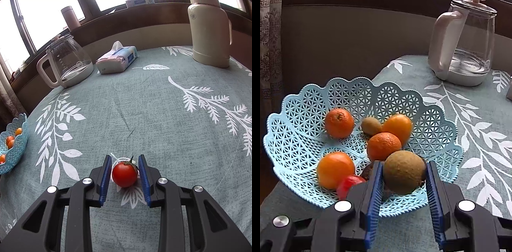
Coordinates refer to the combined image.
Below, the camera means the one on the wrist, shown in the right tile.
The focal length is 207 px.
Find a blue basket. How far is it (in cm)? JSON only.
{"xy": [297, 131], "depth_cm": 23.1}
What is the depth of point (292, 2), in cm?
70.1
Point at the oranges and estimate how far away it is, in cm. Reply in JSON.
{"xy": [384, 145], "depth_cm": 22.3}
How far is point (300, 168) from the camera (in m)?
0.196
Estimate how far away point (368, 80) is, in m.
0.305
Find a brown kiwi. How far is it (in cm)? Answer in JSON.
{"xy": [404, 171], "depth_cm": 10.8}
